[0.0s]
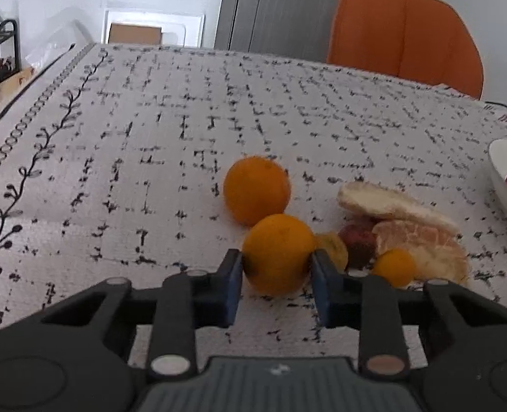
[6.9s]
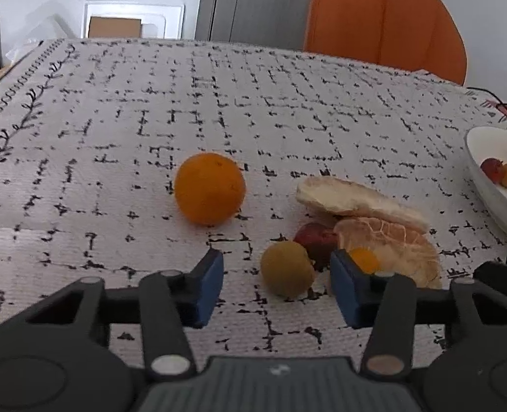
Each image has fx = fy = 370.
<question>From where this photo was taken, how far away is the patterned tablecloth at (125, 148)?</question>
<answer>Around 0.248 metres.</answer>
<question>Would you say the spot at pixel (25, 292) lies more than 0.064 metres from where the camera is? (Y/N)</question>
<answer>Y.</answer>
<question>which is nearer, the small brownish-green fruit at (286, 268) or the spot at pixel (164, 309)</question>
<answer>The spot at pixel (164, 309).</answer>
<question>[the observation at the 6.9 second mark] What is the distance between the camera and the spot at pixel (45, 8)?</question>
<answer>Around 1.306 metres.</answer>
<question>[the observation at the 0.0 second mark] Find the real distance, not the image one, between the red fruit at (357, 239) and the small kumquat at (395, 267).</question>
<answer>Around 0.028 metres.</answer>
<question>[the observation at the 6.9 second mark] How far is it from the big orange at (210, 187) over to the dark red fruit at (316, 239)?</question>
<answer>Around 0.063 metres.</answer>
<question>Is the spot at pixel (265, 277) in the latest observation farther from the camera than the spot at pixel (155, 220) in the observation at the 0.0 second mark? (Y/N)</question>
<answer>N.</answer>
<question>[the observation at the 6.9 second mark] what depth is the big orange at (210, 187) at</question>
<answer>Around 0.195 metres.</answer>
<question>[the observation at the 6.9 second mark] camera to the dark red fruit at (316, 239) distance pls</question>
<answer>Around 0.194 metres.</answer>
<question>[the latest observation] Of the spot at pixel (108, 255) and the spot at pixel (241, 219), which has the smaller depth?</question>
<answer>The spot at pixel (108, 255).</answer>
